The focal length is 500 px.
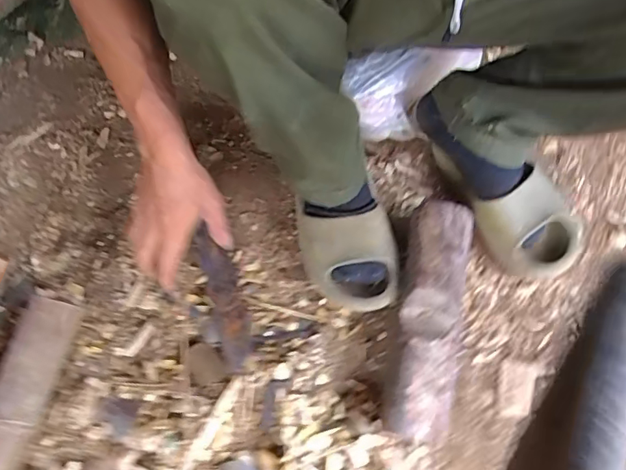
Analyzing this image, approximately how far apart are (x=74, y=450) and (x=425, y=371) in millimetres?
397

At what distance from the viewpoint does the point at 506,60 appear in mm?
549

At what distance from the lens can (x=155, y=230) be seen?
528mm

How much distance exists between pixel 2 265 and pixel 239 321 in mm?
300

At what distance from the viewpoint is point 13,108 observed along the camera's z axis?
0.758m

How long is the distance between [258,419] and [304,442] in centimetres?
6.2

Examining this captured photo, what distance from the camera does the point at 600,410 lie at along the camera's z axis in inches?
11.59

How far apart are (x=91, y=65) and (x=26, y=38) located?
4.73 inches

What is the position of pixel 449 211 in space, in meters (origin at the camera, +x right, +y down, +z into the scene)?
(0.164, -0.028, 0.599)

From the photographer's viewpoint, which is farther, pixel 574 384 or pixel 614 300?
pixel 614 300

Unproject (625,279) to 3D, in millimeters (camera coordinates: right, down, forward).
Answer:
(253, 36, 404)

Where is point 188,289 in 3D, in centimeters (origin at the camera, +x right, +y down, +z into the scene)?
(-15.8, 6.9, 63.5)

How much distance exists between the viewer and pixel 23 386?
533 mm

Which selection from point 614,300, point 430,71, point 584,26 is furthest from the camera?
point 430,71

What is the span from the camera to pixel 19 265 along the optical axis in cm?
64.8

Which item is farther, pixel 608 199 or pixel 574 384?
pixel 608 199

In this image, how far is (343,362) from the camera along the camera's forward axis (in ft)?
1.924

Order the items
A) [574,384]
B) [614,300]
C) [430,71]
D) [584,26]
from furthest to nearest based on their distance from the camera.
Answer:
[430,71] > [584,26] > [614,300] > [574,384]

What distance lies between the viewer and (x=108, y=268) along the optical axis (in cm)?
64.5

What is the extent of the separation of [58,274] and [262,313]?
27.6 cm

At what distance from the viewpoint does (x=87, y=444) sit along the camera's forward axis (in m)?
0.558

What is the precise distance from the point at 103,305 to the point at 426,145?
479 millimetres
